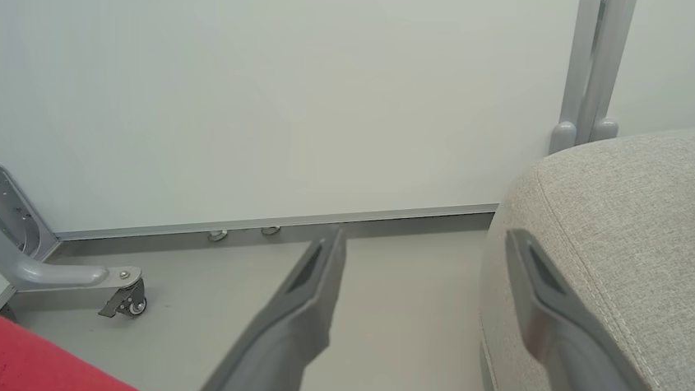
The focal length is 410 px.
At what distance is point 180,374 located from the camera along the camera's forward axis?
2.057 ft

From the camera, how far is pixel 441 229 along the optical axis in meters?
0.792

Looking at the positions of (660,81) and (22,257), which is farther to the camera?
(22,257)

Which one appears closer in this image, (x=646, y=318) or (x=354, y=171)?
(x=646, y=318)

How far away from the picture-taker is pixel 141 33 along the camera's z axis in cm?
60.2

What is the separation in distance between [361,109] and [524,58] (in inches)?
10.00

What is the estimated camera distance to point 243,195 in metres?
0.749

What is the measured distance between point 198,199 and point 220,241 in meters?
0.140

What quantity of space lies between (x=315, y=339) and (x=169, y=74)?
2.082ft

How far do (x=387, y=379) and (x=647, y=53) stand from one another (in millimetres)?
606

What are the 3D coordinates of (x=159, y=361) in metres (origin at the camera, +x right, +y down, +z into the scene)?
(-0.284, 0.255, 0.654)

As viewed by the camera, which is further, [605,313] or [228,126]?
[228,126]

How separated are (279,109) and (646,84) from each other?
0.568 meters

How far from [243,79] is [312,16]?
0.463ft

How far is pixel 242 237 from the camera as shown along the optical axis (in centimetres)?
87.2

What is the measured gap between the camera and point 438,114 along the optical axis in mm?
624

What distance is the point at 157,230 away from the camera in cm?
81.7

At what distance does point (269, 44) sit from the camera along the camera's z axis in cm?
59.3

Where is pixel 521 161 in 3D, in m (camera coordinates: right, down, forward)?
(0.296, -0.058, 0.657)

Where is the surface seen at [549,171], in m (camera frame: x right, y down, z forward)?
(0.188, -0.023, 0.355)

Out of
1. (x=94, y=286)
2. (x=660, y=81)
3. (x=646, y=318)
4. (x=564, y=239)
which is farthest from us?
(x=94, y=286)

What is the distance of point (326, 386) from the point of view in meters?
0.565

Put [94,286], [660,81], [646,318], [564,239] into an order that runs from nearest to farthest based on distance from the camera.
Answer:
1. [646,318]
2. [564,239]
3. [660,81]
4. [94,286]
